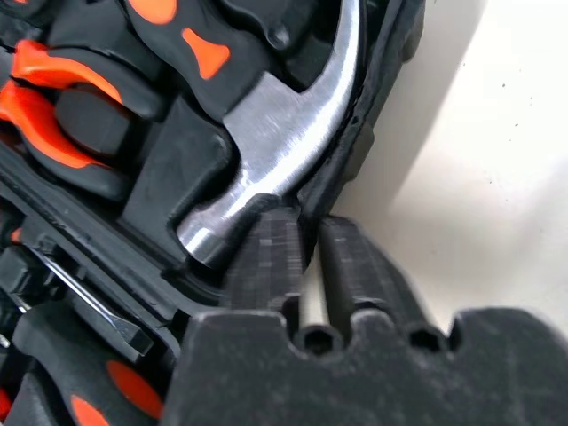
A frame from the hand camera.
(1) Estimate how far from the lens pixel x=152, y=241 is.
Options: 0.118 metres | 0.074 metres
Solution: 0.118 metres
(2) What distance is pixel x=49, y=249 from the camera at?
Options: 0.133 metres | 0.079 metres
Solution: 0.133 metres
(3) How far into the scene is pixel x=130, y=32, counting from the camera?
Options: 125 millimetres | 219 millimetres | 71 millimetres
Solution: 125 millimetres
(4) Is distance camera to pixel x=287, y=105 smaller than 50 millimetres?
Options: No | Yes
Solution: No
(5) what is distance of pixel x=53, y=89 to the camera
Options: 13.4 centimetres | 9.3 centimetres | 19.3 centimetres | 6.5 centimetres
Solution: 13.4 centimetres
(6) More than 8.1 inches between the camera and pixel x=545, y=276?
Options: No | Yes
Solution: No
